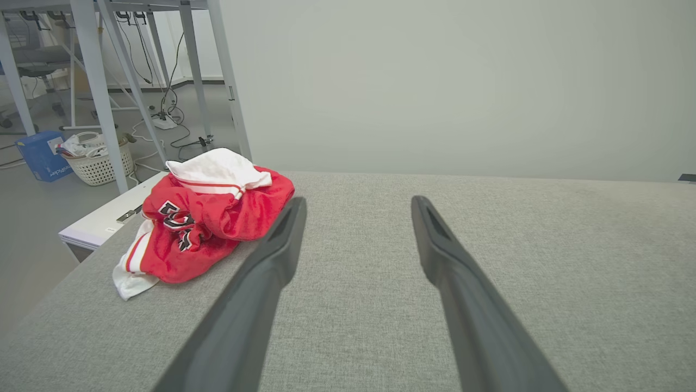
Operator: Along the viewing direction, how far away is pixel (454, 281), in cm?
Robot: 7.0 cm
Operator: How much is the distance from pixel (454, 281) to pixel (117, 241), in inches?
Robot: 16.8 in
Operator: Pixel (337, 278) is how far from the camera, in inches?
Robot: 10.5 in
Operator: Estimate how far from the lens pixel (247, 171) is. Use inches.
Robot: 13.5 in
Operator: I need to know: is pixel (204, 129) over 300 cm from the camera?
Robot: nope
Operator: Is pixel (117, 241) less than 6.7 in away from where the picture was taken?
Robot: nope
